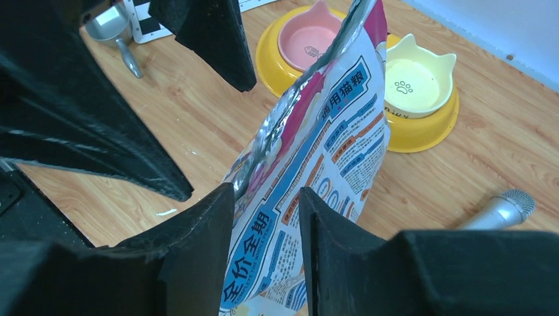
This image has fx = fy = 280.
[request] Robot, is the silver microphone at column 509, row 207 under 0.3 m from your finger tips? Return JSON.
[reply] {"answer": false}
